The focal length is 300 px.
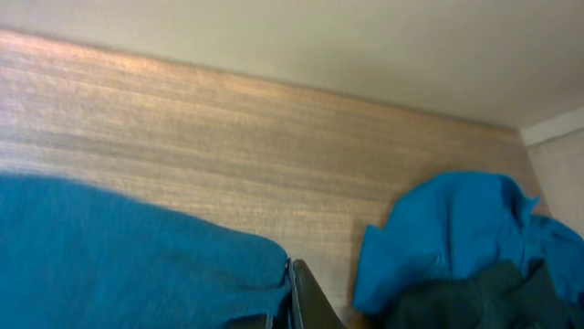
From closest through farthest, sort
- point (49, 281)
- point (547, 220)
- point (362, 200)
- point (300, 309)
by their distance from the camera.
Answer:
point (300, 309), point (49, 281), point (362, 200), point (547, 220)

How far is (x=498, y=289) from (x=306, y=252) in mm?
222

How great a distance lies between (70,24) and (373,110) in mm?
321

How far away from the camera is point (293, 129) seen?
0.32 metres

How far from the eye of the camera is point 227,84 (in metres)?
0.31

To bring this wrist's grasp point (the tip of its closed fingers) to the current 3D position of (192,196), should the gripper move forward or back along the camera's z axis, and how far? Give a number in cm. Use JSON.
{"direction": "forward", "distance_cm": 15.8}

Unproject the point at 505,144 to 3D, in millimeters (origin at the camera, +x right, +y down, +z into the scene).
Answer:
(343, -30, 464)

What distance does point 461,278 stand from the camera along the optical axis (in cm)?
30.4

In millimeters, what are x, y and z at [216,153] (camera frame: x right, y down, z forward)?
(-67, -10, 275)

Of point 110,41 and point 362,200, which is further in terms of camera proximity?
point 362,200

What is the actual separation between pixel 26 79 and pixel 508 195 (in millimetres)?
501

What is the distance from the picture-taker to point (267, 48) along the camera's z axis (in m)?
0.28

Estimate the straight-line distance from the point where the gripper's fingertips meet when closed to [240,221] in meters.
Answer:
0.17

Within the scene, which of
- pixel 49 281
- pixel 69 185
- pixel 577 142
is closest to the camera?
pixel 49 281

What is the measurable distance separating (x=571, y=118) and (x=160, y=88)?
0.56m

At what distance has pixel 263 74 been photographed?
1.054 feet

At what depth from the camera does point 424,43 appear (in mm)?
284

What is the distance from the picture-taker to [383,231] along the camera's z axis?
30.1 centimetres

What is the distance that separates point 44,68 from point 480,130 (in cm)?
54.1

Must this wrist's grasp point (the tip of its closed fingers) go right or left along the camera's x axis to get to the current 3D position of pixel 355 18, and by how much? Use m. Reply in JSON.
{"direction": "right", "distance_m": 0.057}

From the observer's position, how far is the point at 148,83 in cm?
27.4

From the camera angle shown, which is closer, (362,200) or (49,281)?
(49,281)

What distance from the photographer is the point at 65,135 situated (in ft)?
0.76

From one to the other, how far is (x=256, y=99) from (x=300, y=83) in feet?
0.20

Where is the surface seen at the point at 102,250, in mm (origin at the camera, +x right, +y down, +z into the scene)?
(-133, 62, 209)

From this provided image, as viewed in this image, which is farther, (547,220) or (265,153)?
(547,220)

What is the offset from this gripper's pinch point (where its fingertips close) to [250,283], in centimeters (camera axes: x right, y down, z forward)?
(-3.0, 5.9, 13.6)
